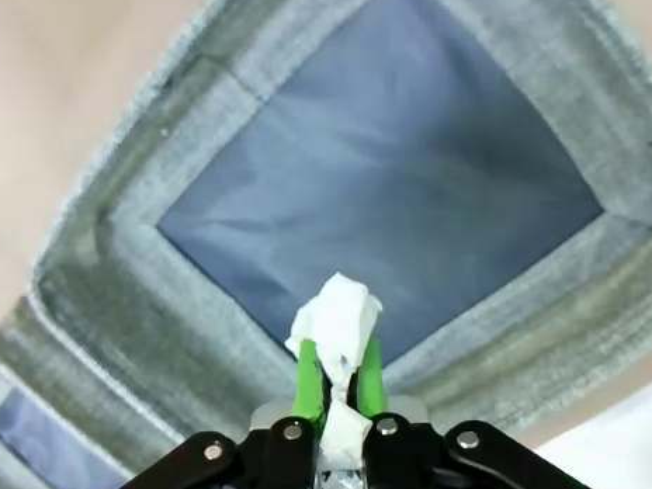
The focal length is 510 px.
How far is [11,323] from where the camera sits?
1.019 feet

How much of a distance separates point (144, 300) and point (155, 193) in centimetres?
6.8

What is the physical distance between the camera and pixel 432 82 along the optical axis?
9.44 inches

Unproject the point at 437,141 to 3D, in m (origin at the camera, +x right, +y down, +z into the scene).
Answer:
(0.056, -0.052, 0.251)

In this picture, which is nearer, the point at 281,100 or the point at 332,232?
the point at 281,100

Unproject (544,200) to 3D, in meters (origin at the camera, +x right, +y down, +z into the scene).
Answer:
(0.115, -0.023, 0.252)

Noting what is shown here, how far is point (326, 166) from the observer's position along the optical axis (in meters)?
0.267

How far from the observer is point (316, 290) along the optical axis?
298 mm

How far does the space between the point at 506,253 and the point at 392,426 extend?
18.3 cm

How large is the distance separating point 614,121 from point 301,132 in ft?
0.527

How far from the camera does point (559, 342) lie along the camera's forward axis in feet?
0.785

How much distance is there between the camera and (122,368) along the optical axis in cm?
26.3

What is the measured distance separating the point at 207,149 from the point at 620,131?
217mm

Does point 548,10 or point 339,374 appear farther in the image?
point 548,10

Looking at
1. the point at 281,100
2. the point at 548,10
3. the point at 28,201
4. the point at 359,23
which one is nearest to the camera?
the point at 548,10

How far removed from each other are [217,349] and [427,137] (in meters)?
0.183

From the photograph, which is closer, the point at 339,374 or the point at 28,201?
the point at 339,374

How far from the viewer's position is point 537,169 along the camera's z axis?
0.247 m

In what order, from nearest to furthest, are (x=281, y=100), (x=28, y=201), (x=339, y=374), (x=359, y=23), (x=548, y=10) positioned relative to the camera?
(x=339, y=374) → (x=548, y=10) → (x=359, y=23) → (x=281, y=100) → (x=28, y=201)

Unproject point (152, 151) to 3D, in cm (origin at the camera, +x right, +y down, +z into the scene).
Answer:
(-9.5, -5.1, 26.8)

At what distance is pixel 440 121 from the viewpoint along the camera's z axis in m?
0.247

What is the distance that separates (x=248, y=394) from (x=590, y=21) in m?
0.281

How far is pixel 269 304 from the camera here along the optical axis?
30.7 cm
